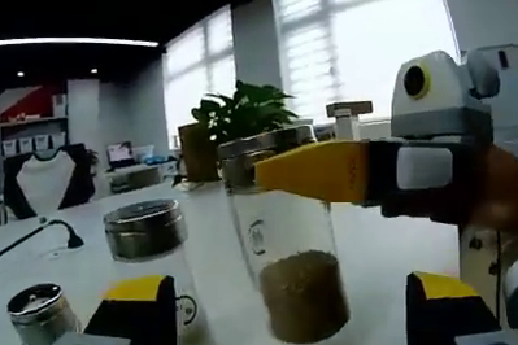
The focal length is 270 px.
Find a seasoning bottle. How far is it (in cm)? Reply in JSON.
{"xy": [286, 231], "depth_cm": 12.7}
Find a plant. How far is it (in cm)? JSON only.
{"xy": [256, 109], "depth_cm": 89.9}
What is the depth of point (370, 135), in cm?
233.4
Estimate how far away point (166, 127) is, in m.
4.089
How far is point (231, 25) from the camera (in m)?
3.014
